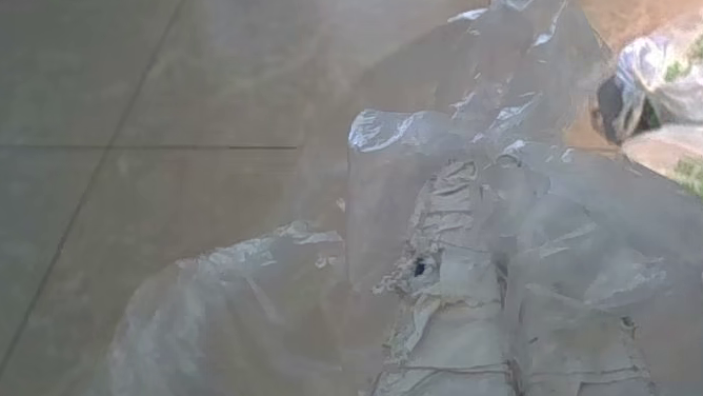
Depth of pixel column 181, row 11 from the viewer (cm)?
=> Around 138.2 centimetres.
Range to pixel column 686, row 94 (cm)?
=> Around 93.0 centimetres.
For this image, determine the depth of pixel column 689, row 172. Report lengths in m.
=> Around 0.777 metres.
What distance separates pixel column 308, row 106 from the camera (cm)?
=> Around 114.3 centimetres.
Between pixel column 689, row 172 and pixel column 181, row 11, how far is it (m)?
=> Around 1.006 metres.
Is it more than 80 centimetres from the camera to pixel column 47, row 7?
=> Yes.
